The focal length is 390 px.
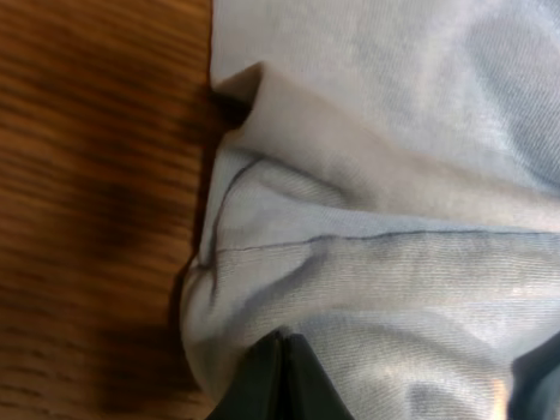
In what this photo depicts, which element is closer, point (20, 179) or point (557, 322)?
point (20, 179)

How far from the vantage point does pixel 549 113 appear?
0.318 ft

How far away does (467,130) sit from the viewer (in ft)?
0.333

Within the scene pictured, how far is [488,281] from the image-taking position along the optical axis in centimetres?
10.1

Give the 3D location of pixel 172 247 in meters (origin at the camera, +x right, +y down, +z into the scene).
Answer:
(-0.025, 0.009, 0.091)

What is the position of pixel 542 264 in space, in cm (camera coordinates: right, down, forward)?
(7.2, 1.5, 10.5)

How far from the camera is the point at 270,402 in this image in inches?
2.43

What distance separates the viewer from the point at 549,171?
10.1 centimetres

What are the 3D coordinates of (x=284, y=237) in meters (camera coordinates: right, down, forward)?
(0.001, 0.007, 0.094)

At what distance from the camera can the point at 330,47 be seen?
0.094m

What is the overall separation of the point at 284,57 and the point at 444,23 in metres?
0.042

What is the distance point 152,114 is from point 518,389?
4.92 inches

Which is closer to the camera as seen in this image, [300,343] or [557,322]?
[300,343]

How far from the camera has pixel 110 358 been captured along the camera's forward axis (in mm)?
90

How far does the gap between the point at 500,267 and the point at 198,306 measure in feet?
0.259

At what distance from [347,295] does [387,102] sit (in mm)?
49

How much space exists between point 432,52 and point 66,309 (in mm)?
107

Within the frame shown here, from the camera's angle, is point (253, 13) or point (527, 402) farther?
point (527, 402)

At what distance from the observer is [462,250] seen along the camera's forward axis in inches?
4.00

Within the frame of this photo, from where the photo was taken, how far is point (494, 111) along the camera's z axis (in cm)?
10.1
